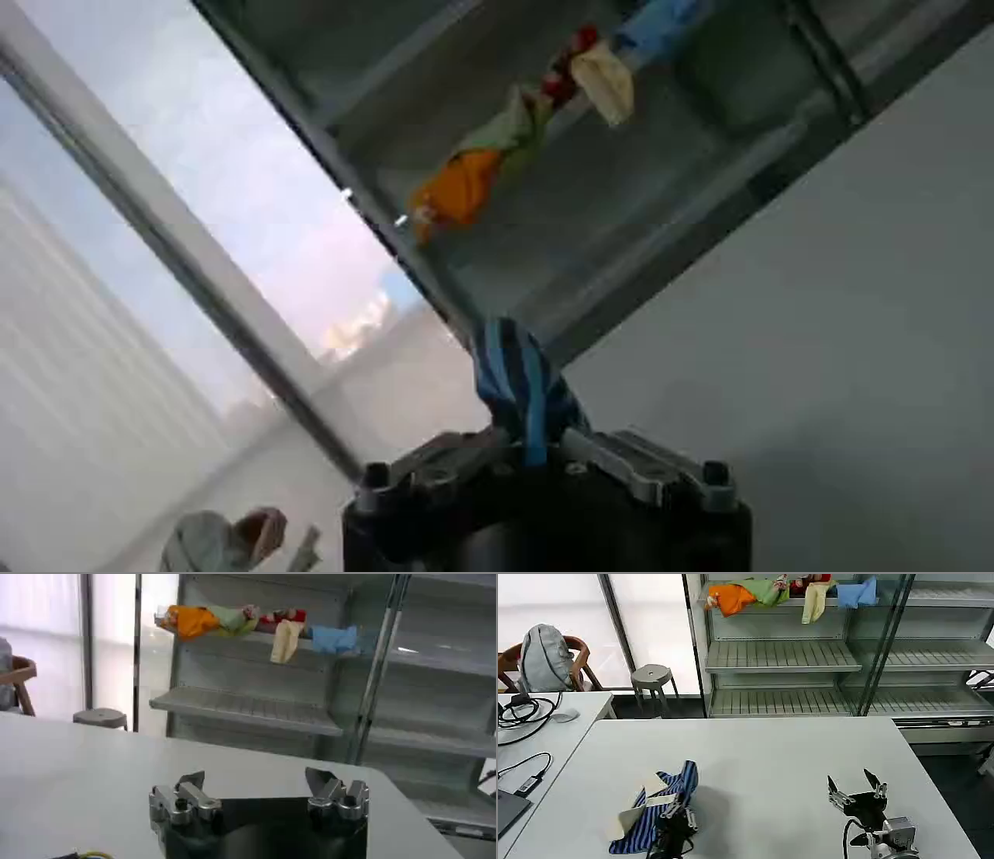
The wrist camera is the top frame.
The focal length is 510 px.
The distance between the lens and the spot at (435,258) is 151 centimeters.
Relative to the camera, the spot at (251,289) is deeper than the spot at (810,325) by 136 centimeters.
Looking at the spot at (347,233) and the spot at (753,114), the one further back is the spot at (347,233).
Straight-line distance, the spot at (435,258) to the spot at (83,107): 128 centimeters.
